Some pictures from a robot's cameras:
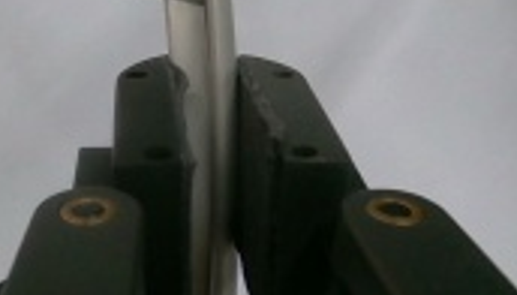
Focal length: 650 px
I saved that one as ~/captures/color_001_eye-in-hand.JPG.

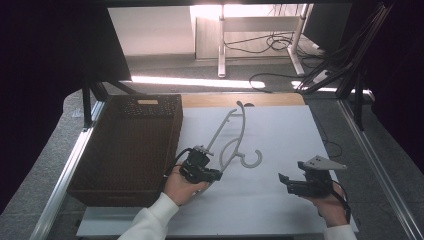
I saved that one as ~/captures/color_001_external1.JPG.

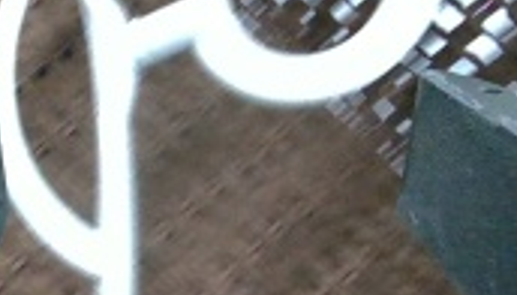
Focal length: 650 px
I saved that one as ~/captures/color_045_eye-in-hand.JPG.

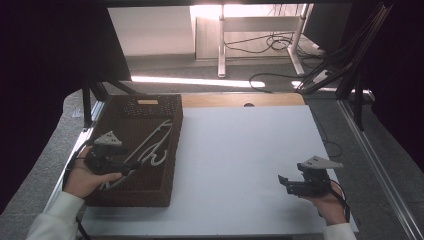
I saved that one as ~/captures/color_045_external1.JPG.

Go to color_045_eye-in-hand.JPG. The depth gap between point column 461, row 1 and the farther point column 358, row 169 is six centimetres.
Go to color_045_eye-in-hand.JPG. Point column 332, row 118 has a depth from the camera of twenty-five centimetres.
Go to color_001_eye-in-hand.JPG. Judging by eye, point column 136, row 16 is nineteen centimetres from the camera.
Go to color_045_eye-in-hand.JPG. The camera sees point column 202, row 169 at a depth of twenty-three centimetres.
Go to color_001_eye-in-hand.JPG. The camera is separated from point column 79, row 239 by seven centimetres.
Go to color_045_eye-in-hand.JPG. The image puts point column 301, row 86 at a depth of twenty-four centimetres.
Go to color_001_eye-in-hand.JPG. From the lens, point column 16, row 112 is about seventeen centimetres away.
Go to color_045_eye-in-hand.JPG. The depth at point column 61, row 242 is twenty-one centimetres.
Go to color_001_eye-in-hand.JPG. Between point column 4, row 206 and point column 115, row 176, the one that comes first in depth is point column 115, row 176.
